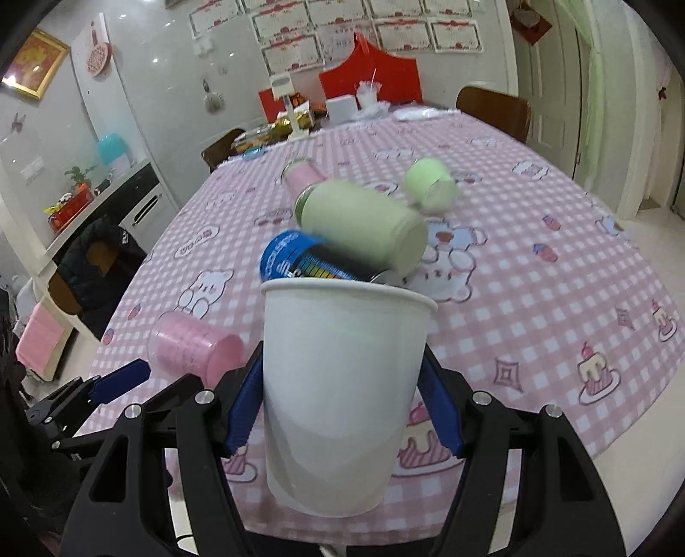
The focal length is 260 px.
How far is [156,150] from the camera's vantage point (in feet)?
3.69

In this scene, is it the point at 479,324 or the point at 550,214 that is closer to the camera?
the point at 479,324

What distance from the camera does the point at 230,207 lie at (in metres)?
0.47

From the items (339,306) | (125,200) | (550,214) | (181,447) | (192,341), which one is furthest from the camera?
(125,200)

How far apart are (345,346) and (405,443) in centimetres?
11.3

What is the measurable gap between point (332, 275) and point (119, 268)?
112.9 cm

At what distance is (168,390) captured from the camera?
0.361ft

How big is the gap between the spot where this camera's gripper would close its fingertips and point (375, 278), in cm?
5.5

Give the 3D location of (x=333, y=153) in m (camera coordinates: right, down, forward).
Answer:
(-0.018, -0.282, 0.551)

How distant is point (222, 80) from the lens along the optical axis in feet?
3.06

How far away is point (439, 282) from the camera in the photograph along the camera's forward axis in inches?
9.14

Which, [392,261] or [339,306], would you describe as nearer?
[339,306]

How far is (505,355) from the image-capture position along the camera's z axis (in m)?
0.17

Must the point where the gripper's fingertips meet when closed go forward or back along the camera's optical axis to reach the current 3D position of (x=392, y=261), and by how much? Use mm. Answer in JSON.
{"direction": "forward", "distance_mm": 77}

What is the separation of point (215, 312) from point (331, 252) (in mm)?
166

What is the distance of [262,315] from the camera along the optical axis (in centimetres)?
25.5

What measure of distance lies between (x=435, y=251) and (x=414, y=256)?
49mm

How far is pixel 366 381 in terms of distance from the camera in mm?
84

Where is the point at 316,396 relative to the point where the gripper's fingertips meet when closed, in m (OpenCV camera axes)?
(-0.010, 0.003, -0.046)

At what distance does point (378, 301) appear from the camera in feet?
0.28

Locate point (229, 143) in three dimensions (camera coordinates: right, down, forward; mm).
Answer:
(-456, -551, 906)

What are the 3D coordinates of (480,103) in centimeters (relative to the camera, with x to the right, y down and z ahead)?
(50.1, -62.9, 69.9)

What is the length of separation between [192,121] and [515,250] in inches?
59.33

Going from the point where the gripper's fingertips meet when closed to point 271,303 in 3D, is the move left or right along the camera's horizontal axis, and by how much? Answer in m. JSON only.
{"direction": "left", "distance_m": 0.027}

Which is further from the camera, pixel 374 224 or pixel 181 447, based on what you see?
pixel 374 224

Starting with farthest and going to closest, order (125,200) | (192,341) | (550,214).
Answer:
1. (125,200)
2. (550,214)
3. (192,341)

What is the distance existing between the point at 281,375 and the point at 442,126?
2.305ft
